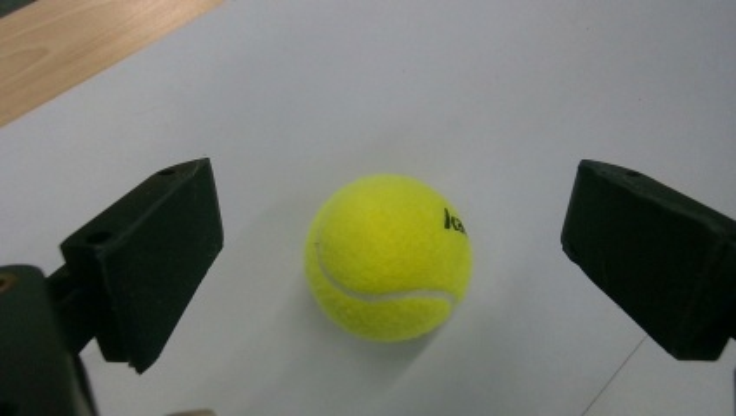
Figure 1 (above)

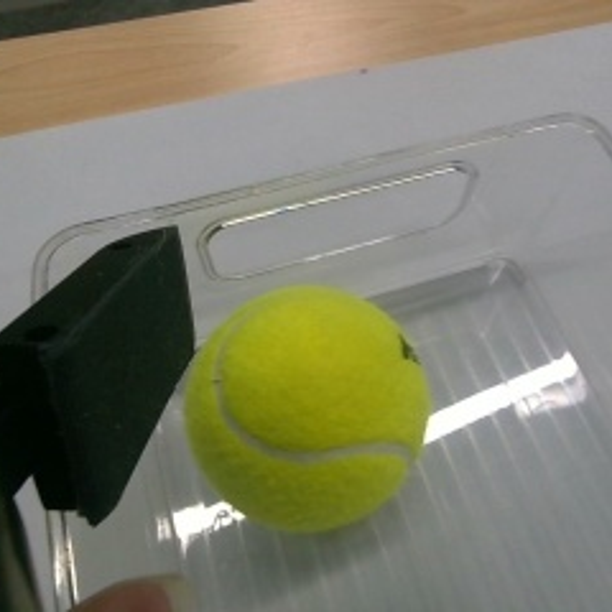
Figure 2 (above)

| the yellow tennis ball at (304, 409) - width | 59 millimeters |
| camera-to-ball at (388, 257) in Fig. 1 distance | 123 millimeters |
